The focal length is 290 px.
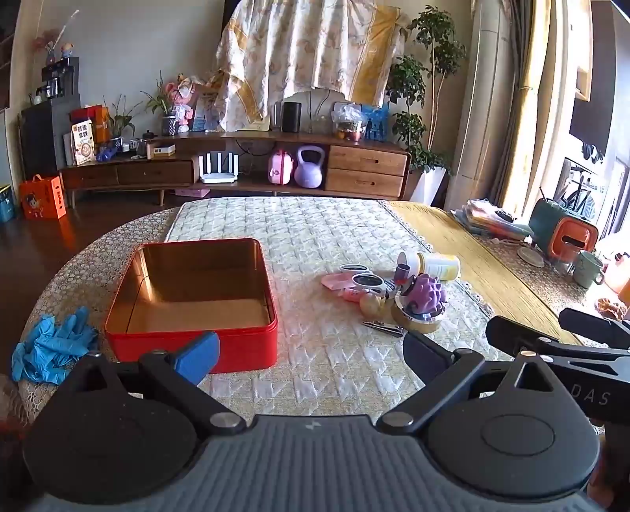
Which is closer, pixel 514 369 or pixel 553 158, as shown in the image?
pixel 514 369

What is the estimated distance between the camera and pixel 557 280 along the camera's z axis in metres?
0.54

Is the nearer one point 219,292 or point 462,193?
point 219,292

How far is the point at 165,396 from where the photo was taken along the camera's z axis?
6.8 cm

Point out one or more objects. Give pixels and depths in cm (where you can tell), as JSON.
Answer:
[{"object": "nail clipper", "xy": [384, 328], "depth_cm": 36.9}, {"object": "purple bumpy toy", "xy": [427, 294], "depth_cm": 34.1}, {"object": "white-yellow bottle", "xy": [433, 266]}, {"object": "tape roll", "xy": [417, 321], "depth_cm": 36.2}, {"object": "empty red tin box", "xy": [189, 299], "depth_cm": 38.2}]

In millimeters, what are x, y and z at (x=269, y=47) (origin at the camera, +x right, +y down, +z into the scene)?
(-265, -1359, 1495)

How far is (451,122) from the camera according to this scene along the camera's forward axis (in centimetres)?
172.9

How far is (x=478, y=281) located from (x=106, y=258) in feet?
2.28

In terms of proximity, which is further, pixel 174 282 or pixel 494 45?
pixel 494 45

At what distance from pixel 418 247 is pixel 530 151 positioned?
5.088 feet

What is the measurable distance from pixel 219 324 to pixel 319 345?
0.13 metres

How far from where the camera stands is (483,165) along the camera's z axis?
5.387 ft

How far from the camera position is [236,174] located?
6.093 ft

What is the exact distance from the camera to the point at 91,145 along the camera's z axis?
1.63 m

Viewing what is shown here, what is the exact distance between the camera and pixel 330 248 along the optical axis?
1.788 ft

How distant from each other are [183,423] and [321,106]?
6.955 feet

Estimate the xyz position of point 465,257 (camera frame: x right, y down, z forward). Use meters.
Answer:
(0.327, -0.010, 0.571)

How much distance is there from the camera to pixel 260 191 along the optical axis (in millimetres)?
1800
